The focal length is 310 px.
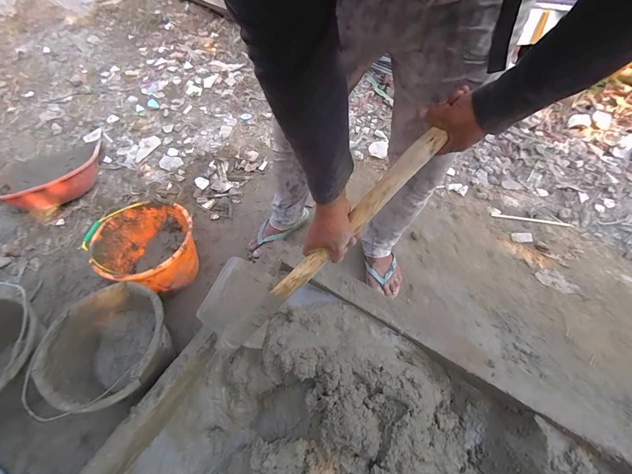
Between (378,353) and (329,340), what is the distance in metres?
0.131

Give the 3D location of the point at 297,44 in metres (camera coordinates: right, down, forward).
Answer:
(-0.020, -0.202, 0.327)

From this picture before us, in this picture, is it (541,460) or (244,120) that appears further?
(244,120)

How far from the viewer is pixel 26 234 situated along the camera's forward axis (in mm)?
1204

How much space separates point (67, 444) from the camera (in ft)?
2.727

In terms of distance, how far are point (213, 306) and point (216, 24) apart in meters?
1.959

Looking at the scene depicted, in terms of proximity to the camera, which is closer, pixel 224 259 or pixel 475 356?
pixel 475 356

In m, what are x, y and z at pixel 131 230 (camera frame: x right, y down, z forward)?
(-0.616, -0.022, 1.043)

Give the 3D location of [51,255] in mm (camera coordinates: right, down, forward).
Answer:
(-969, 69, 1146)

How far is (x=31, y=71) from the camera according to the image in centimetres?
177.2

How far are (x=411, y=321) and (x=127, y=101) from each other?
1.736 metres

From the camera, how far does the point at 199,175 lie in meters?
1.332

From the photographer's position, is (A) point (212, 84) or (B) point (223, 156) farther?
(A) point (212, 84)

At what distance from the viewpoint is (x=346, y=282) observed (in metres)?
0.914

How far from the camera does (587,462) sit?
0.695 m

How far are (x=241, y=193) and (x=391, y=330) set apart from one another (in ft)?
2.609

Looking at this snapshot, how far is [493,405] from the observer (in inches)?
31.70

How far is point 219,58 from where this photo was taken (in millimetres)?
1789

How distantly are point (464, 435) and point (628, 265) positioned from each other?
0.789m

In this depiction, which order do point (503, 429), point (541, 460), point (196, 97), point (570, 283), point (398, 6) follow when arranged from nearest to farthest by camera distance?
1. point (398, 6)
2. point (541, 460)
3. point (503, 429)
4. point (570, 283)
5. point (196, 97)

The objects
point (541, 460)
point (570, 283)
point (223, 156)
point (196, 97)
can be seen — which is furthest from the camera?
point (196, 97)

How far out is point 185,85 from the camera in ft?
5.518

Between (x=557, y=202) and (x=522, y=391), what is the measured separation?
0.770 meters
